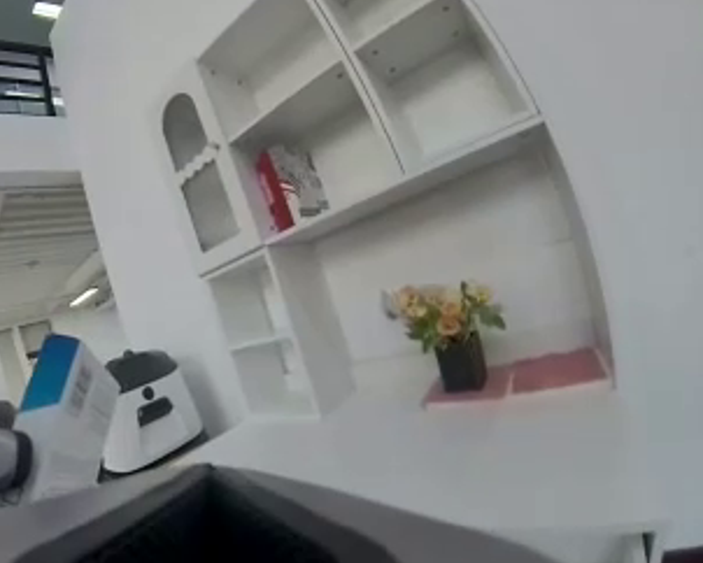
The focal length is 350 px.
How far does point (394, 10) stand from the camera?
3.019ft

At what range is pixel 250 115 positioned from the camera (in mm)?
1082

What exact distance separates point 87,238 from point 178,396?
3002 millimetres

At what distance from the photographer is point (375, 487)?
577 mm

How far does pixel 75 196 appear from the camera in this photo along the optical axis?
219.2 cm

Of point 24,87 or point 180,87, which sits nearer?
point 180,87

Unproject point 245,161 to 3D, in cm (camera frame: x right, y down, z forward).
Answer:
(-29.3, -35.7, 97.5)

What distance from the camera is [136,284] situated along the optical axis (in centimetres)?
166.0

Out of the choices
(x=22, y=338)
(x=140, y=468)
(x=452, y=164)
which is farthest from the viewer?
(x=22, y=338)

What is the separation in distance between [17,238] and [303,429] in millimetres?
3312

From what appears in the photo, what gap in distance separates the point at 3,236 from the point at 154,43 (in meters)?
2.41

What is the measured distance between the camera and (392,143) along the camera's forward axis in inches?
30.12

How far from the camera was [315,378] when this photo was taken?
0.97 meters

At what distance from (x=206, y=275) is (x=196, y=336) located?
0.56 m

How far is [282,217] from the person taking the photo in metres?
0.99

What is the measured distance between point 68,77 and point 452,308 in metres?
2.71

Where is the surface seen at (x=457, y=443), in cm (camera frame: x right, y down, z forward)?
(21.4, 30.0, 66.3)

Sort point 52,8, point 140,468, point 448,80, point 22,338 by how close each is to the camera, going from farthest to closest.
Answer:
point 22,338, point 52,8, point 140,468, point 448,80

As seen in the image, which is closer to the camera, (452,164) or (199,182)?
(452,164)

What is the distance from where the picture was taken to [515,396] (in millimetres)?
756

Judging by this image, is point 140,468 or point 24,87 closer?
point 140,468

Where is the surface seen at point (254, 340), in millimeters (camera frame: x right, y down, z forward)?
(-286, 181, 1032)

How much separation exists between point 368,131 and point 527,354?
0.73 m
